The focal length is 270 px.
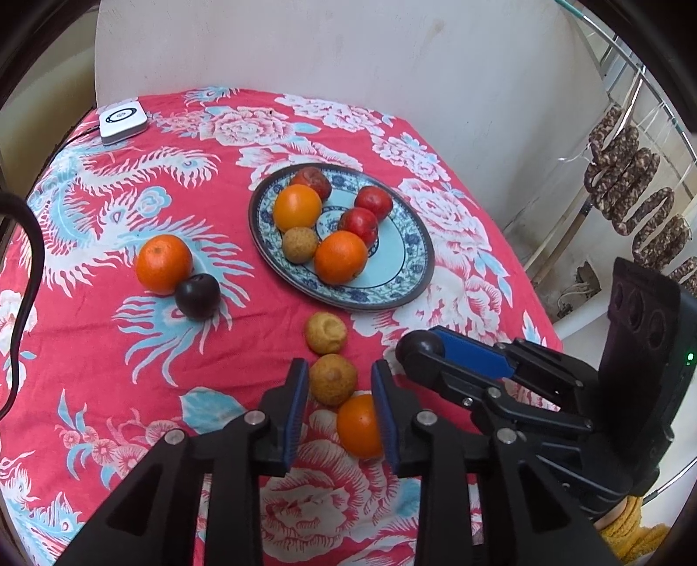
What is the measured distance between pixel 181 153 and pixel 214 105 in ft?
0.432

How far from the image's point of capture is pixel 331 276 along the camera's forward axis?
15.7 centimetres

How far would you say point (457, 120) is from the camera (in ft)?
1.587

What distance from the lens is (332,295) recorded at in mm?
164

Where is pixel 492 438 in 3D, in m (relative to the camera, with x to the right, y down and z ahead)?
(0.045, 0.047, 0.063)

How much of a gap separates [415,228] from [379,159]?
135mm

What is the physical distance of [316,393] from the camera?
5.05 inches

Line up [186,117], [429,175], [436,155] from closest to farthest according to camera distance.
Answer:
[186,117]
[429,175]
[436,155]

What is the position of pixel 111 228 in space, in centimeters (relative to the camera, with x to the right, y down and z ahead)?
(-17.2, -4.4, 13.6)

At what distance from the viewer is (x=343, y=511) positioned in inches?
4.05

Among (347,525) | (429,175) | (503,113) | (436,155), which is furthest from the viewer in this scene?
(503,113)

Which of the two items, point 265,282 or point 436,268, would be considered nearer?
point 265,282

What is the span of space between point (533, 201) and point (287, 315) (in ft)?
3.728

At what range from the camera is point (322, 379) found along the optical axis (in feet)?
0.413

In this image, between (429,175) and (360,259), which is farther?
(429,175)

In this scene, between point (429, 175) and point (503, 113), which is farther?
point (503, 113)

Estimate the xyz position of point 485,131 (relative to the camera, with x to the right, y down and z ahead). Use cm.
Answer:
(34.3, -38.2, 52.8)

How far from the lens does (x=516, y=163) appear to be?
2.178ft

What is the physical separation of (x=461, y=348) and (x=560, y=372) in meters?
0.073

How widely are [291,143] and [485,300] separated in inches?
10.05

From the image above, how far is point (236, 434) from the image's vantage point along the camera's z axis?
0.214 feet

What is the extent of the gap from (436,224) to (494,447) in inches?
9.60

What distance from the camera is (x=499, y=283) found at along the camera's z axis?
264mm
